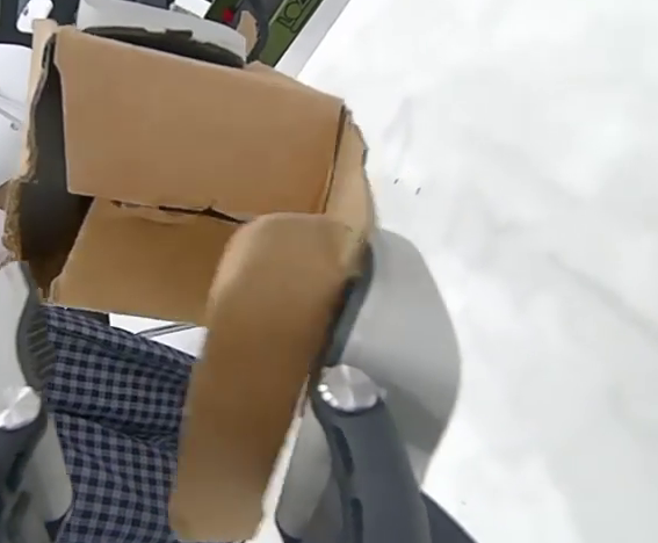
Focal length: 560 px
Of pixel [446, 241] and pixel [570, 513], the one nearer the lens is pixel [570, 513].
Of pixel [650, 446] and pixel [106, 345], the one nearer the lens is pixel [650, 446].
Pixel [608, 120] sits 297 millimetres from the camera.
Pixel [534, 317] sits 301 millimetres from the camera.
